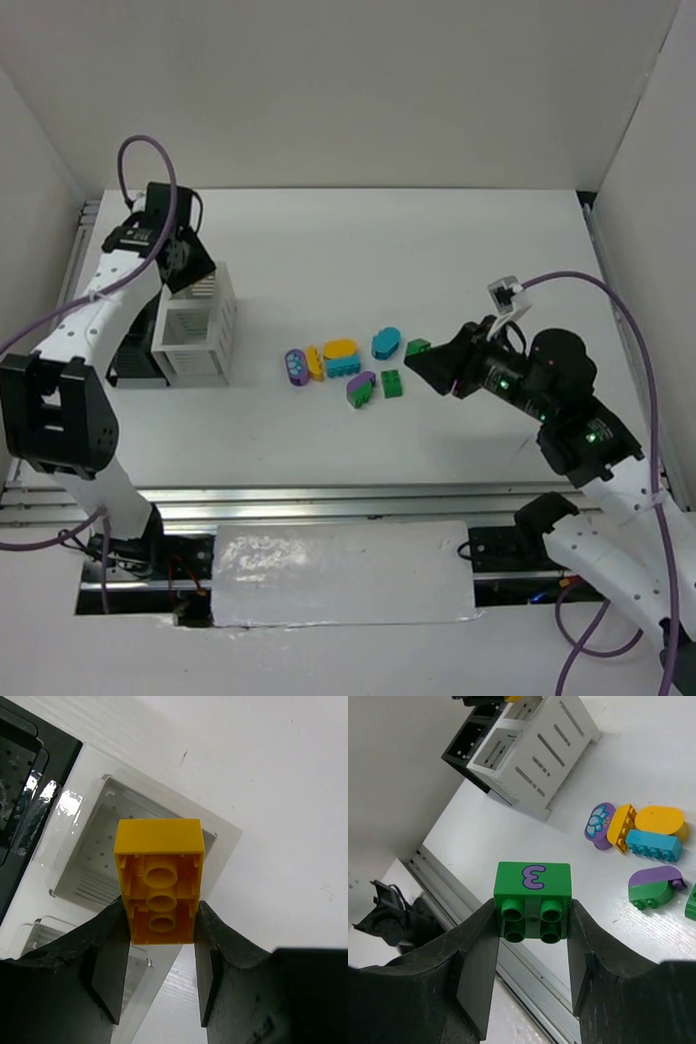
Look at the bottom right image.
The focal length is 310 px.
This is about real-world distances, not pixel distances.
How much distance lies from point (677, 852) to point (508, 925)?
301 mm

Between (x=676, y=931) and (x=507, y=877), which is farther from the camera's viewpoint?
(x=676, y=931)

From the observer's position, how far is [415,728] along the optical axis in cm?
72.3

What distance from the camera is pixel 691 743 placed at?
1.373 feet

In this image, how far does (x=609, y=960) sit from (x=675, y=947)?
0.31 m

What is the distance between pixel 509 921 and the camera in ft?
0.44

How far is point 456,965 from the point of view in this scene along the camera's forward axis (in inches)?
3.06

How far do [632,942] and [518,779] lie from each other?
29.1 centimetres

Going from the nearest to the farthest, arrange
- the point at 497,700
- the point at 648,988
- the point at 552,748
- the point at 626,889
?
1. the point at 648,988
2. the point at 626,889
3. the point at 497,700
4. the point at 552,748

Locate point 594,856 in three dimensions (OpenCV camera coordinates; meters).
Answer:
(0.109, -0.020, 0.451)

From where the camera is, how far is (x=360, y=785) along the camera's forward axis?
0.71 metres

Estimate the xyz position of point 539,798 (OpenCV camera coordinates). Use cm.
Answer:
(2.9, -12.1, 51.4)

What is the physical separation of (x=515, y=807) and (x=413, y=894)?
1.008 feet

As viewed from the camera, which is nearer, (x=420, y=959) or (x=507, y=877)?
(x=420, y=959)

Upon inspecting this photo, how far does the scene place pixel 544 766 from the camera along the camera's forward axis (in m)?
0.49

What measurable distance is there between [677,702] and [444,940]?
0.54 metres

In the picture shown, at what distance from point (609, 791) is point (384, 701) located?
0.53 m

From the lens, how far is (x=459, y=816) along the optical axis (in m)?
0.73

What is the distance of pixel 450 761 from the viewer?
22.61 inches

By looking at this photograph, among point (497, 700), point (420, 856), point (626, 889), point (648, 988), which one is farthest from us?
point (420, 856)

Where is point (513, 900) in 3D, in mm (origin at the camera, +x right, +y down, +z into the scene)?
(-3, 12, 126)

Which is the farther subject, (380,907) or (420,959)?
(380,907)

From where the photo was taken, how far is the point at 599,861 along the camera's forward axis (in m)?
0.44
